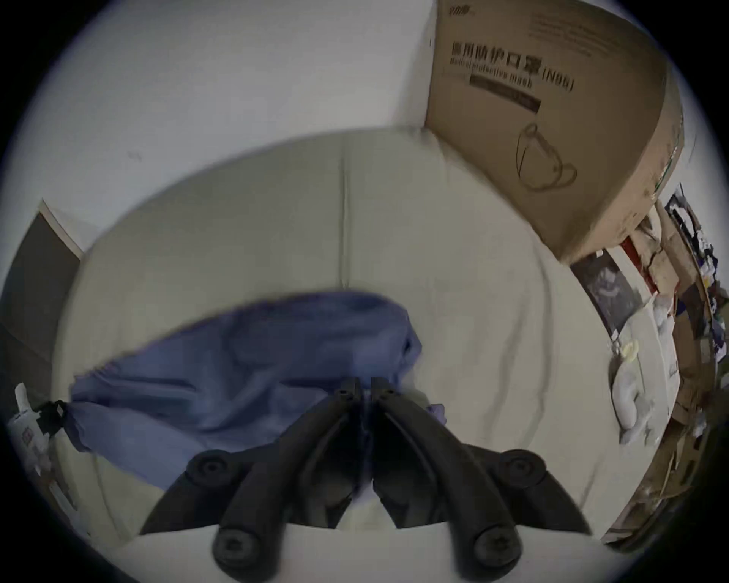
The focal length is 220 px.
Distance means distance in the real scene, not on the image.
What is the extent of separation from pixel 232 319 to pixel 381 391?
0.638 feet

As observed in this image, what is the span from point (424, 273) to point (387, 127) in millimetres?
555

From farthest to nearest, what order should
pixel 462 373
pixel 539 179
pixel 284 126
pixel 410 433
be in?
pixel 284 126
pixel 539 179
pixel 462 373
pixel 410 433

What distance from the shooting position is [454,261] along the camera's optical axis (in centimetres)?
26.3

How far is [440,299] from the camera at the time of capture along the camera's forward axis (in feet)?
0.770

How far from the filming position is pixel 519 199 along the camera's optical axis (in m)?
0.344

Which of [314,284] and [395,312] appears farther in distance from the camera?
[314,284]

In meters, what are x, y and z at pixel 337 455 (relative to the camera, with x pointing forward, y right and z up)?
(0.063, -0.010, -0.059)

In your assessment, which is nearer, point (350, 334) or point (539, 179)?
point (350, 334)

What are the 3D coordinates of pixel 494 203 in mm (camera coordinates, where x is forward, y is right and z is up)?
(339, 245, 168)

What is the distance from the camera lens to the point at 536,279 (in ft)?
0.828

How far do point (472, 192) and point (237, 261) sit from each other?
0.416 meters

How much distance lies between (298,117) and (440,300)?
61.9 centimetres

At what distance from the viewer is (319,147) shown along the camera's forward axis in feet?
1.461

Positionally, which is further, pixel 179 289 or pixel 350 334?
pixel 179 289

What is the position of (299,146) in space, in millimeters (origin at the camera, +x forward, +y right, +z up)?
(459, -168, 376)

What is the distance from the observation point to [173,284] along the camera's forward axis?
0.246 meters

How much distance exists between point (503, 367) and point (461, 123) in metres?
0.580

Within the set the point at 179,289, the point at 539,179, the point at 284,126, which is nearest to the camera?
the point at 179,289

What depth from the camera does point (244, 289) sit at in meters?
0.241

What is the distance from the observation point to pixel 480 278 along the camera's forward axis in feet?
0.822

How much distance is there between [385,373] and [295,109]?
2.196ft

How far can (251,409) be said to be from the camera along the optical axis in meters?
0.159
